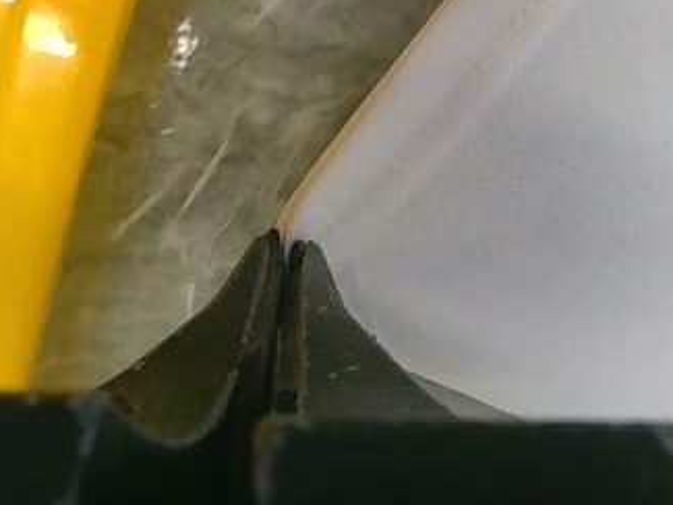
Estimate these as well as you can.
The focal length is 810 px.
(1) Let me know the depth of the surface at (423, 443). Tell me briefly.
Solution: Depth: 3.4 cm.
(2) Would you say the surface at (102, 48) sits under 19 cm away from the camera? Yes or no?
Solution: Yes.
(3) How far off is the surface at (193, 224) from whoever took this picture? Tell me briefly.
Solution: Estimated at 17.3 cm.
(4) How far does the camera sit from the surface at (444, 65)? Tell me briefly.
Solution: Somewhere near 15.5 cm.
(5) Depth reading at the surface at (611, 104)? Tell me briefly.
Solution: 15.8 cm from the camera.
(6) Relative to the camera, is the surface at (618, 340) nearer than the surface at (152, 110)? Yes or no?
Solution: No.
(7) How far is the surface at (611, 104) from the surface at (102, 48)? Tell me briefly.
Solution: Just about 10.7 cm.
